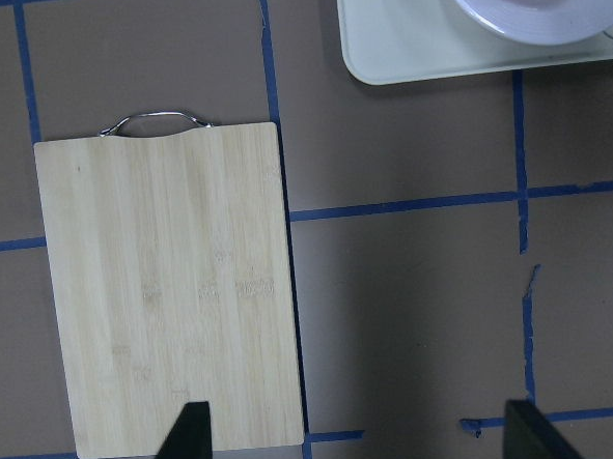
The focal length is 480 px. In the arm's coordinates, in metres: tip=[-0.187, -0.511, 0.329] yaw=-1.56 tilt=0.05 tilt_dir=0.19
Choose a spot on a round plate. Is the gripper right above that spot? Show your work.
Round plate: at (533, 17)
Going straight down, the gripper lands at: (333, 276)
Error right in the image ≈ 0.197 m
Error up in the image ≈ 0.249 m
Image right, in the arm's axes = (cos(yaw), sin(yaw)) = (cos(-1.56), sin(-1.56)) = (0.011, -1.000)
Image up, in the arm's axes = (-sin(yaw), cos(yaw)) = (1.000, 0.011)
Move = error right × image right + error up × image up = 0.197 × (0.011, -1.000) + 0.249 × (1.000, 0.011) = (0.251, -0.194) m
Target = tip + move = (-0.187, -0.511) + (0.251, -0.194) = (0.064, -0.705) m
Distance to move = √(0.251² + (-0.194)²) = 0.317 m
Lined up (within 0.02 m)? 0.317 ≥ 0.02, so no
